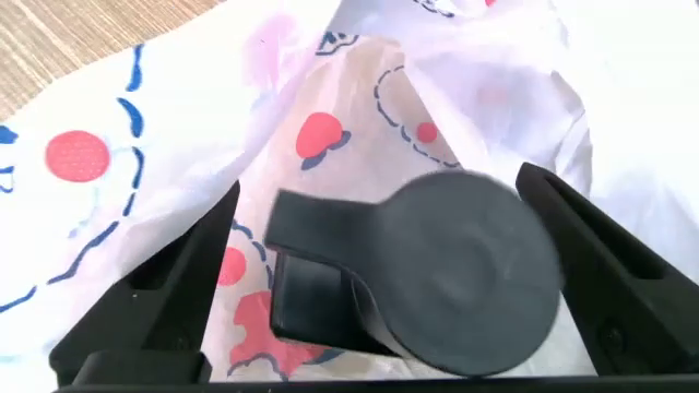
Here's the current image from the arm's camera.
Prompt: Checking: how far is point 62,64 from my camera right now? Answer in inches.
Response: 7.6 inches

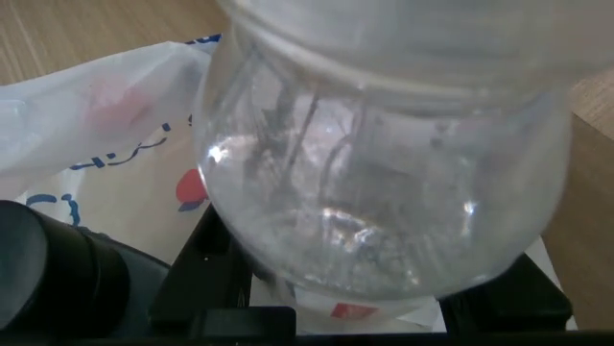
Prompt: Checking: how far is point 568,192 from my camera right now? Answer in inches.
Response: 7.2 inches

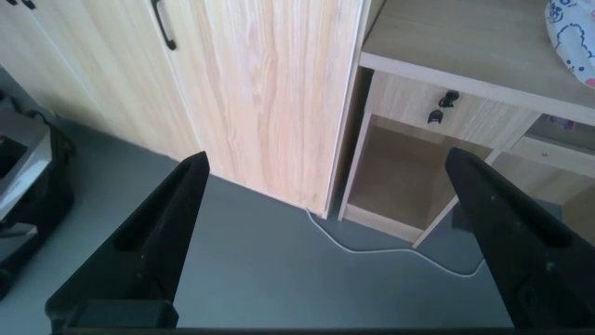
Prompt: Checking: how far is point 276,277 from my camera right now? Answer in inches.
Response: 38.2 inches

